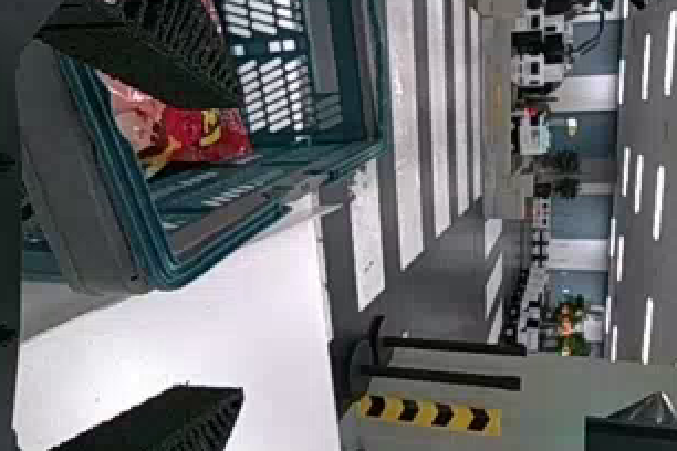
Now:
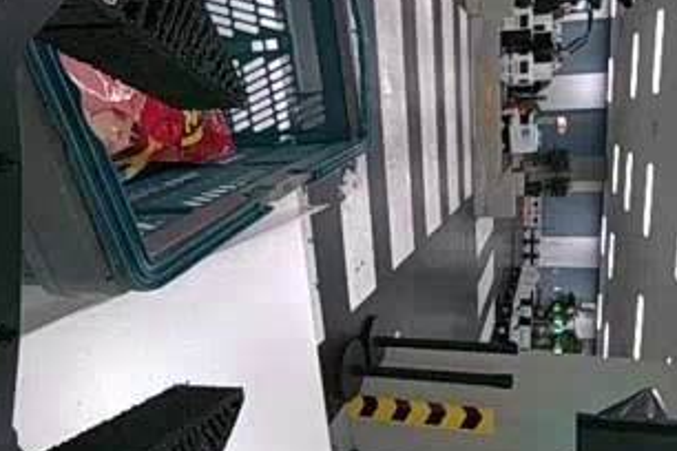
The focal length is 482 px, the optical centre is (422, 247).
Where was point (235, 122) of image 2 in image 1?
[252, 122]
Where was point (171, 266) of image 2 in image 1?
[193, 266]
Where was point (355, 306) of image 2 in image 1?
[363, 306]
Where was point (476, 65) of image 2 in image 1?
[487, 65]
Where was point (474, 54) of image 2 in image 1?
[485, 54]
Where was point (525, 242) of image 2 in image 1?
[534, 243]
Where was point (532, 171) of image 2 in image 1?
[541, 172]
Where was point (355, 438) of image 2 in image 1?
[362, 438]
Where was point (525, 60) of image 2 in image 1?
[536, 61]
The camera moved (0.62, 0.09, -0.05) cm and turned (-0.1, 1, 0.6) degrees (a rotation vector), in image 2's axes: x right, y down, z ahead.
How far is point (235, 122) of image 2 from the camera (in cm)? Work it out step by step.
Match in image 1: (252, 122)
Lens distortion: small
Corrected for the turn = (252, 122) rotated by (0.1, -1, -0.6) degrees = (241, 122)
Disparity in x = 241 - 235 = 6 px, too small to triangulate
Estimated depth ≈ 46.7 cm
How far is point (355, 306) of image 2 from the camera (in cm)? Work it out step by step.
Match in image 1: (363, 306)
Lens distortion: small
Corrected for the turn = (363, 306) rotated by (0.1, -1, -0.6) degrees = (355, 306)
Disparity in x = 355 - 355 = 0 px, too small to triangulate
Estimated depth ≈ 271.6 cm
